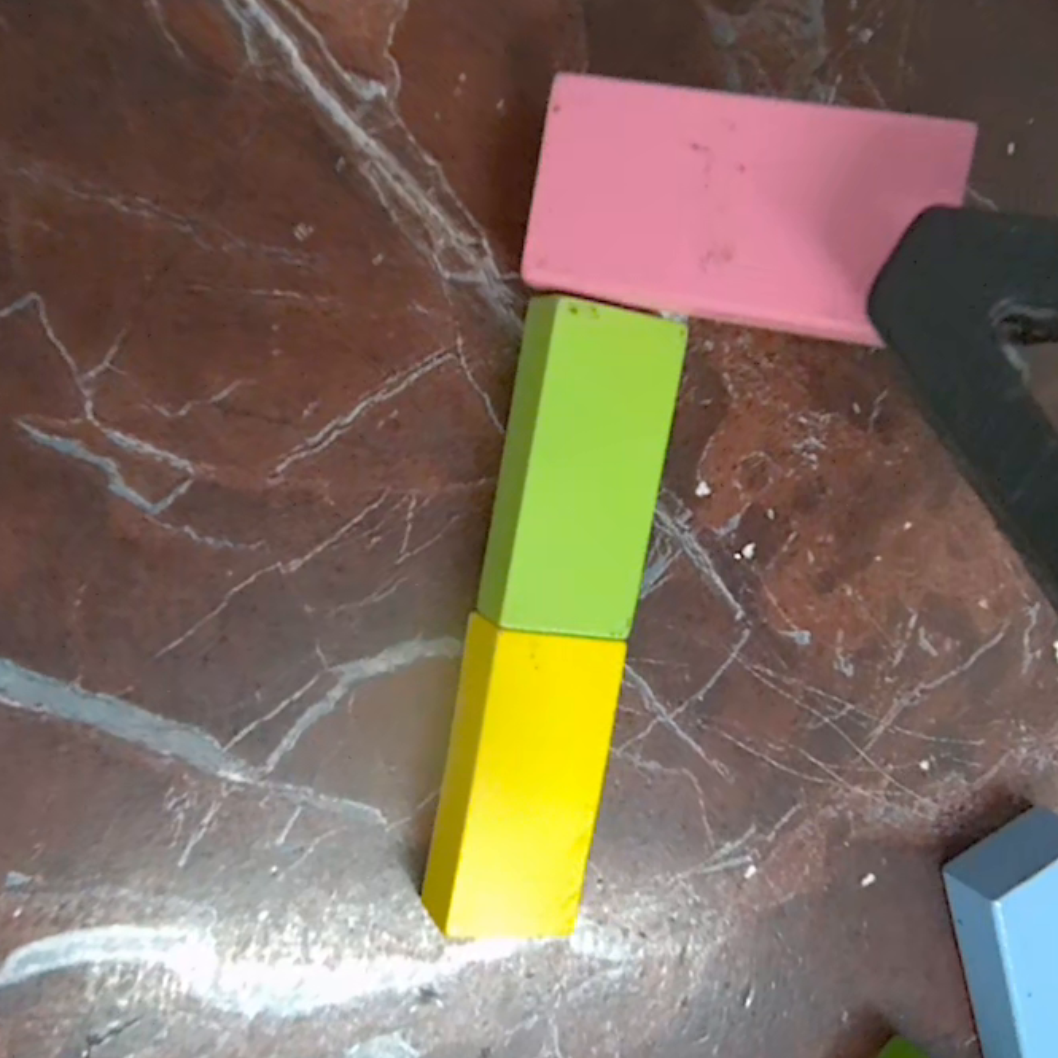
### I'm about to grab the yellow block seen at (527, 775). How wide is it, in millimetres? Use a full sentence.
Edge to edge, the yellow block seen at (527, 775) spans 28 millimetres.

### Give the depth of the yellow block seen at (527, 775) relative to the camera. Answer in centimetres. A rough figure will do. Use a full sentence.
The yellow block seen at (527, 775) sits 18 centimetres from the camera.

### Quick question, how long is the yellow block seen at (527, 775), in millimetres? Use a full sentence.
Lengthwise, the yellow block seen at (527, 775) comes in at around 49 millimetres.

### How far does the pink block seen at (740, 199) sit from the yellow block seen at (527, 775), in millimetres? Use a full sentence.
A string stretched from the yellow block seen at (527, 775) to the pink block seen at (740, 199) would measure 90 millimetres.

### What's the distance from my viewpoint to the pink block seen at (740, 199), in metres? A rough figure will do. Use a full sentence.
In camera coordinates, the pink block seen at (740, 199) has a depth of 0.15 metres.

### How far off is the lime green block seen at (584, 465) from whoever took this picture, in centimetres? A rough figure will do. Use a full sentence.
The depth of the lime green block seen at (584, 465) is 17 centimetres.

